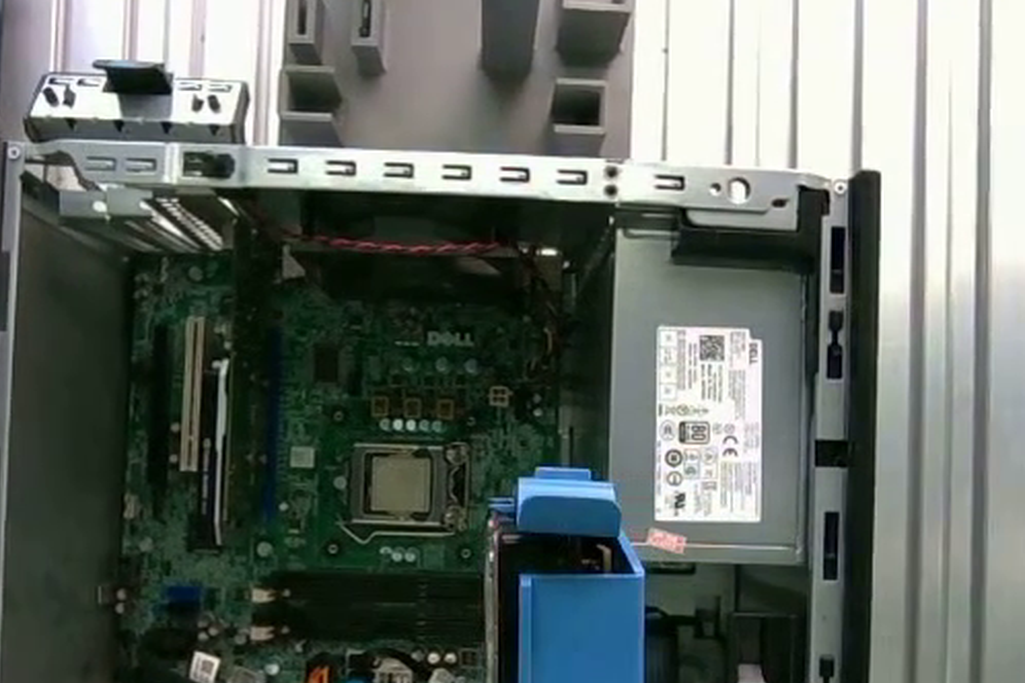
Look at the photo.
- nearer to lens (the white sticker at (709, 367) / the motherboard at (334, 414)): the white sticker
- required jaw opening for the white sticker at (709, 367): 0.042 meters
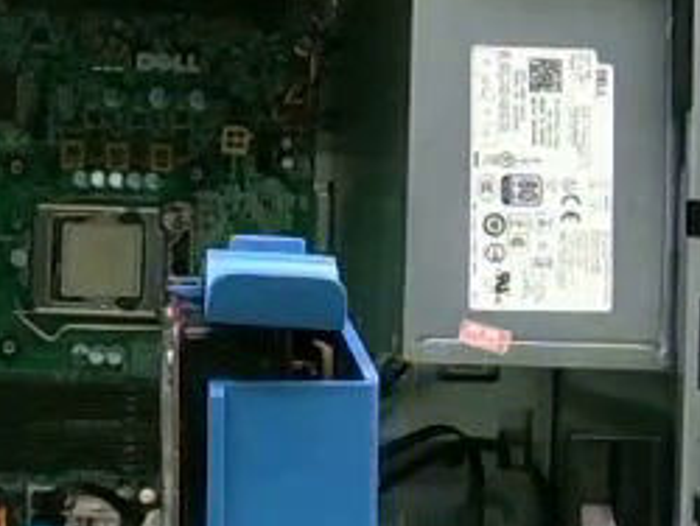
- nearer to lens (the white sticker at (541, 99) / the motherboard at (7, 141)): the white sticker
